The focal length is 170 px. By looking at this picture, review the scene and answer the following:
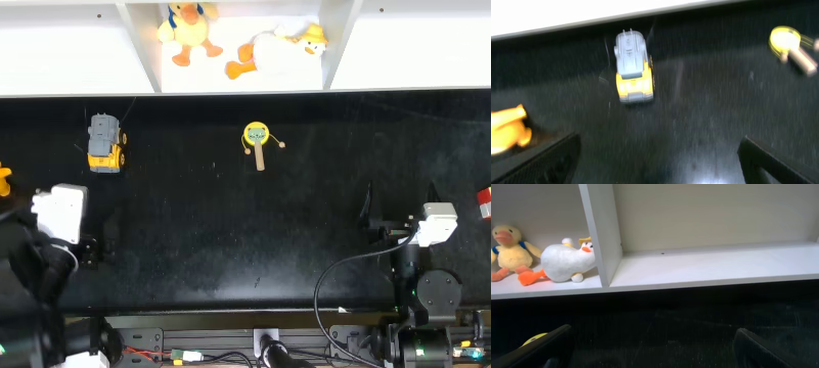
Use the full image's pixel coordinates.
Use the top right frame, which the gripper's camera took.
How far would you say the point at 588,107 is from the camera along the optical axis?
0.963 feet

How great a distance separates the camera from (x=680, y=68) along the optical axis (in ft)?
1.034

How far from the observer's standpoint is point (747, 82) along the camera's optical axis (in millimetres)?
292

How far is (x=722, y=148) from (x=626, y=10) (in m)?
0.260

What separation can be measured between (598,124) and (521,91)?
178 millimetres

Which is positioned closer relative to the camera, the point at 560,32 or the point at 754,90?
the point at 754,90

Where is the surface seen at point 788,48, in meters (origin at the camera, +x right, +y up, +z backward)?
(0.253, 0.081, -0.302)

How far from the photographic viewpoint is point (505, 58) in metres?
0.361

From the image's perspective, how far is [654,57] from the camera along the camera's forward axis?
0.332 metres

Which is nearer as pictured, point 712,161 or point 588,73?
point 712,161

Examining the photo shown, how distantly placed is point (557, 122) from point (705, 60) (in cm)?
29.2

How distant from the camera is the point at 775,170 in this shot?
0.067m

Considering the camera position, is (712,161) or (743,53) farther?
(743,53)

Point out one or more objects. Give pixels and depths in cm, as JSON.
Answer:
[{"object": "toy truck", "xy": [633, 69], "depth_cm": 24.1}]

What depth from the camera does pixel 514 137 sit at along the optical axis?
247mm

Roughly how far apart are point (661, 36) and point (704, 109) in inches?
7.08

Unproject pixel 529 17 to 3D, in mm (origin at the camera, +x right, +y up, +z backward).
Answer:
(-193, 119, -260)

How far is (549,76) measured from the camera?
13.02 inches
